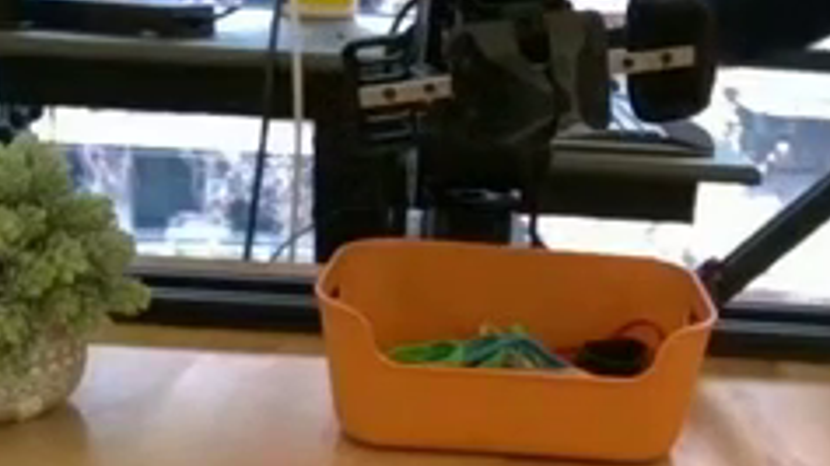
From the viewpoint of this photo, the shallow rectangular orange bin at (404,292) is 682mm away.
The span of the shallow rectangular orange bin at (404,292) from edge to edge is 185mm.
